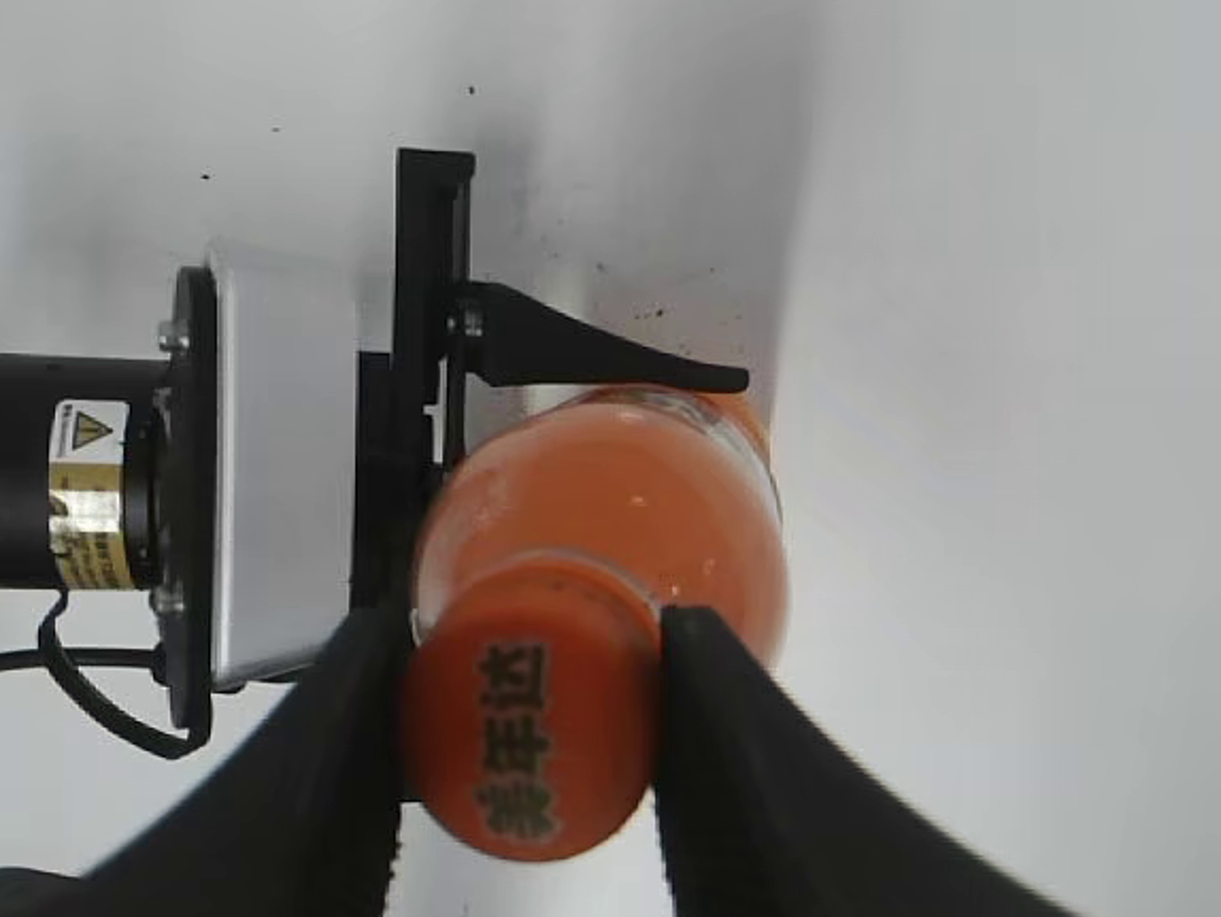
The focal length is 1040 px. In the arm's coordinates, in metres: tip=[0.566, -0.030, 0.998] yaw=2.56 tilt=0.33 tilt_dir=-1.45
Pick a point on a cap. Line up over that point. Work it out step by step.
Cap: pixel (524, 730)
Going straight down, the gripper lands at: (535, 688)
Gap right in the image ≈ 0.003 m
Gap up in the image ≈ 0.002 m
Image right, in the arm's axes = (cos(yaw), sin(yaw)) = (cos(2.56), sin(2.56)) = (-0.836, 0.549)
Image up, in the arm's axes = (-sin(yaw), cos(yaw)) = (-0.549, -0.836)
Move = gap right × image right + gap up × image up = 0.003 × (-0.836, 0.549) + 0.002 × (-0.549, -0.836) = (-0.004, 0.000) m
Goal = tip + move = (0.566, -0.030) + (-0.004, 0.000) = (0.562, -0.030) m
Distance to move = √((-0.004)² + 0.000²) = 0.004 m
Lined up already (within 0.02 m)? 0.004 < 0.02, so yes
